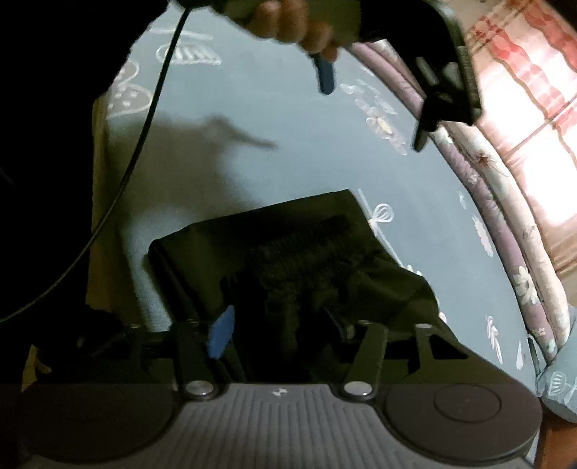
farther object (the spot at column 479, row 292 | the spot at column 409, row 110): The spot at column 409, row 110.
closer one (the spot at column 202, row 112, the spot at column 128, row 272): The spot at column 128, row 272.
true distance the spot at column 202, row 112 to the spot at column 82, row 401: 30.7 centimetres.
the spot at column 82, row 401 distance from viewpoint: 4.3 centimetres.
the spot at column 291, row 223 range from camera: 25.1 centimetres.
